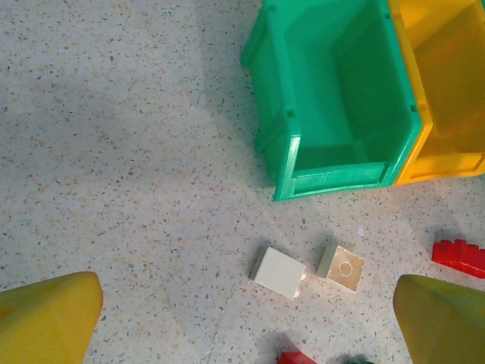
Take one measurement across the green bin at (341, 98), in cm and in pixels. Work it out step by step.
Actual size: about 13.2 cm
Edge pixels: (257, 104), (408, 79)
Size in pixels = sqrt((408 - 257)^2 + (104 - 79)^2) = 153 px
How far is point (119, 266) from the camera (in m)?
0.23
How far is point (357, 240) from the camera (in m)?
0.29
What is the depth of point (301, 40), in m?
0.31
